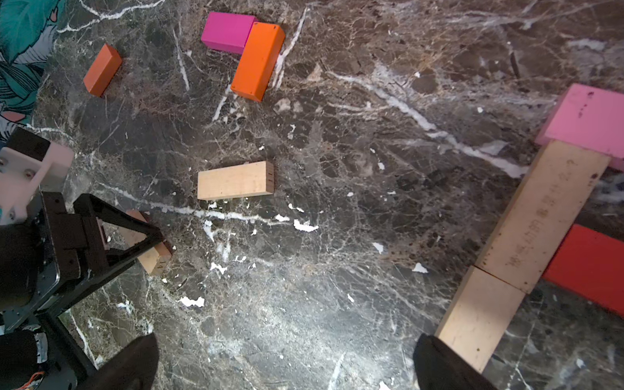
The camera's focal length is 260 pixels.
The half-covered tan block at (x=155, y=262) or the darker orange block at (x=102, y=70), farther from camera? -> The darker orange block.
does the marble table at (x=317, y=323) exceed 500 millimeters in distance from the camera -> No.
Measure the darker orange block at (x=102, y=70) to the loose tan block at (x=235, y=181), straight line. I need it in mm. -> 274 millimeters.
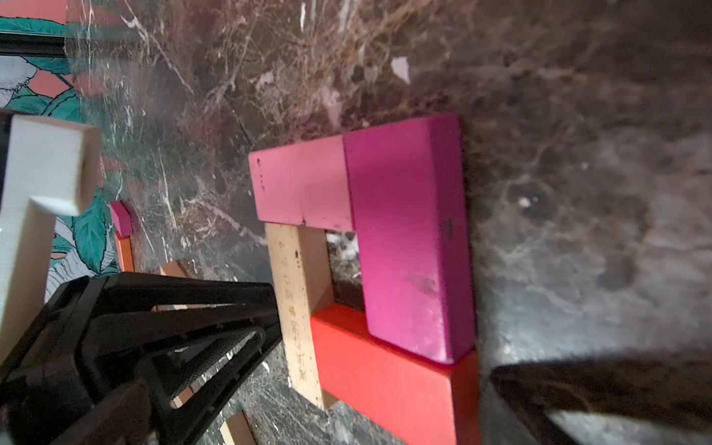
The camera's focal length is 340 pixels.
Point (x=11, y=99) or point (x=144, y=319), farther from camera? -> Point (x=11, y=99).
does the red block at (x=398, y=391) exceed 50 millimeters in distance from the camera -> Yes.
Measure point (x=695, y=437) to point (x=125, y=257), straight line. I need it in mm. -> 577 millimeters.
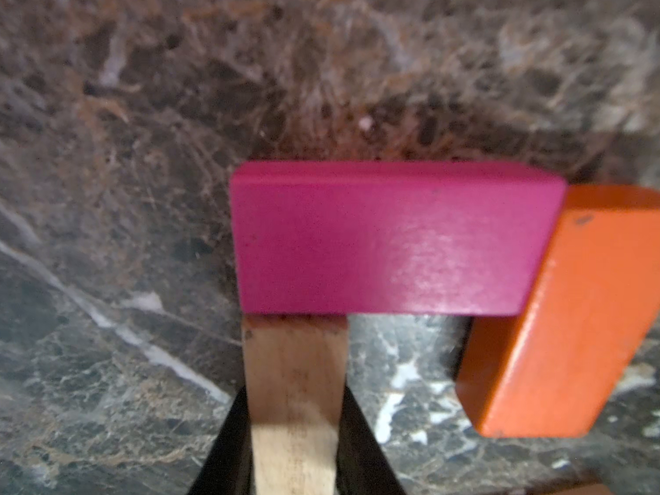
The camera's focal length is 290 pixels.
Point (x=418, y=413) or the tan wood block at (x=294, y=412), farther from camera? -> Point (x=418, y=413).
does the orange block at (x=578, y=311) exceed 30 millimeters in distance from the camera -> Yes.
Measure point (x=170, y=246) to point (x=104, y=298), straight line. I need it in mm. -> 27 millimeters.
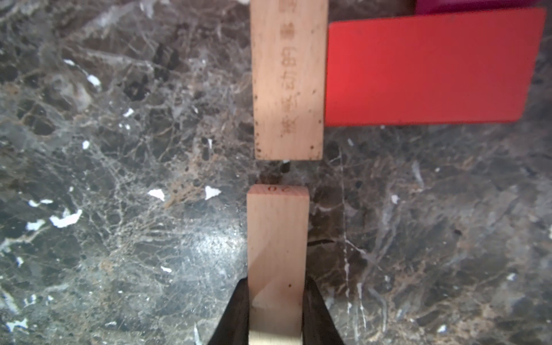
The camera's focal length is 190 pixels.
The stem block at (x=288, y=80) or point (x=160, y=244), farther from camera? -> Point (x=160, y=244).
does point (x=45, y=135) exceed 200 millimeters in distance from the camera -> No.
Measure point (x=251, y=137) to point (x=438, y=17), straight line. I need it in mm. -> 71 millimeters.
